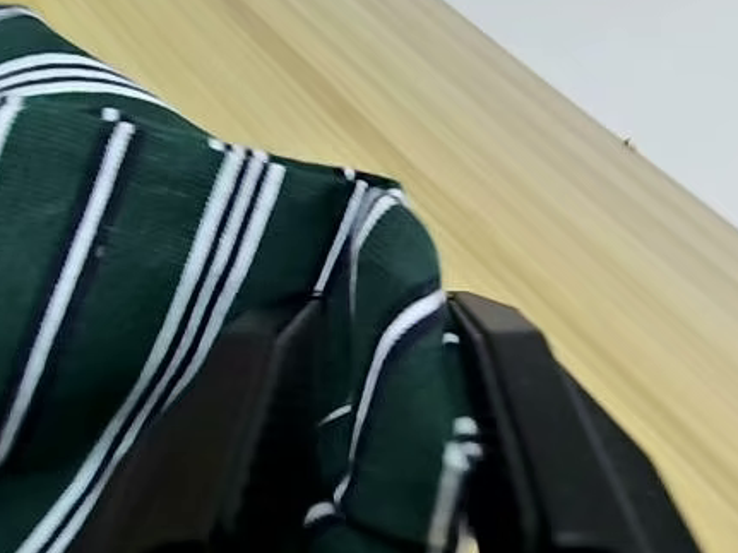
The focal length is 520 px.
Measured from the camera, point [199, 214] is 0.091 m away.
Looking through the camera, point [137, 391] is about 0.092 m away.
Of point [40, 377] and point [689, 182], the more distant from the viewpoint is point [689, 182].
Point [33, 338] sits 0.085 m from the camera.
